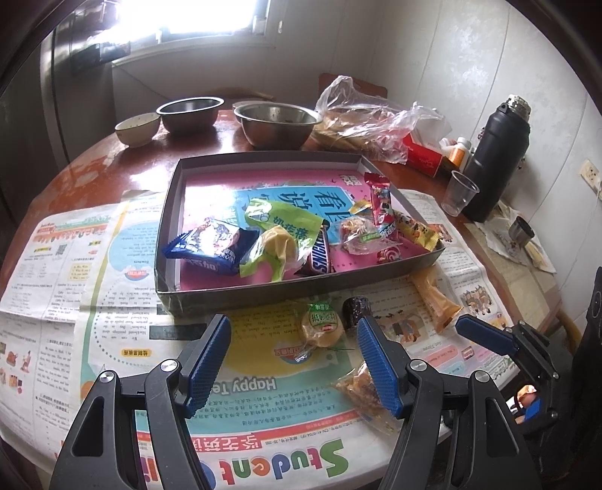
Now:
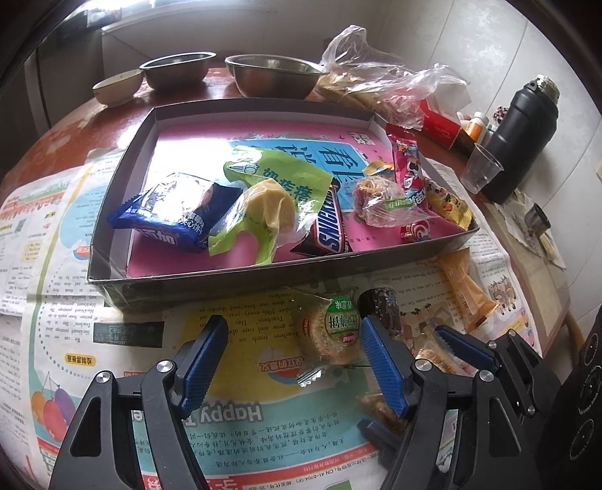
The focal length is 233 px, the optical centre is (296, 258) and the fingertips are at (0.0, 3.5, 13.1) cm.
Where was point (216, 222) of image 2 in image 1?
[243, 255]
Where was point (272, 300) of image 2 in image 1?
[282, 308]
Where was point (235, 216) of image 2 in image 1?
[256, 251]
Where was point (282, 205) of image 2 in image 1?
[287, 243]
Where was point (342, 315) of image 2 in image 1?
[322, 314]
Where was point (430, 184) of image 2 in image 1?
[402, 217]
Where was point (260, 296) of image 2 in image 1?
[274, 306]
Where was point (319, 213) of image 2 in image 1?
[313, 247]
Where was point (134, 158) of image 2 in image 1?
[171, 203]
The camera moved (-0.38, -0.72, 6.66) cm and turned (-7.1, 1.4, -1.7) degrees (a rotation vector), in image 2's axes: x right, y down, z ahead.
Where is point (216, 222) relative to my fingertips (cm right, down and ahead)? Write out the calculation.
Match in image 1: (243, 255)
Lens distortion: too large to triangulate
Depth ~ 12.5 cm
Right of the camera ~ -4.5 cm
Down from the camera ~ -2.0 cm
From the fingertips = (right, down, depth) - fingertips = (-4.5, -2.0, 12.5) - (0.0, 3.5, 13.1) = (-4.5, -5.5, -0.6) cm
Would the fingertips close on that exact spot? no
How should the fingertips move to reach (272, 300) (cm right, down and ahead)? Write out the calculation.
Match in image 1: (282, 308)
Lens distortion: small
With the camera's turn undone = (282, 308) rotated by (7.1, -1.4, 1.7) degrees = (276, 278)
Shift in y = 278 - 300 = -22 px
Pixels from centre = 278 - 258 = 20 px
Depth = (focal length * move down - pixels from centre * move ahead) / shift = (233 * (-0.72) - 20 * 6.66) / (-22) = (-167.76 - 133.2) / (-22) = -300.96 / (-22) = 13.7 cm
Right of the camera = (x - centre x) * depth / focal length = (272 - 296) * 13.7 / 233 = -1.4 cm
Down from the camera = (y - centre y) * depth / focal length = (300 - 258) * 13.7 / 233 = 2.5 cm
From the fingertips = (right, down, depth) - fingertips = (-1.4, 2.5, 13.7) - (0.0, 3.5, 13.1) = (-1.4, -1.0, 0.6) cm
Would the fingertips close on that exact spot? maybe
